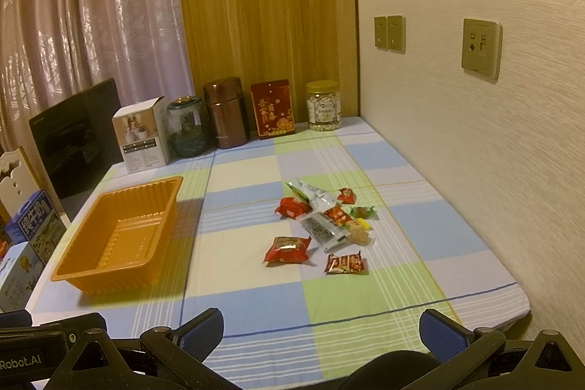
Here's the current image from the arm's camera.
Prompt: gripper aperture needed for the red wrapped snack, in centimeters?
Response: 3.9 cm

Prompt: If I'm looking through this camera, how far away is the small red-brown packet at (345, 263), in centimeters?
Response: 41.5 cm

Prompt: How far is the checked tablecloth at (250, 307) from the red wrapped snack at (288, 249), in centimeters?
Response: 9.8 cm

Prompt: From the camera, how far is the silver-and-green packet at (310, 194), in centimeters?
Response: 54.4 cm

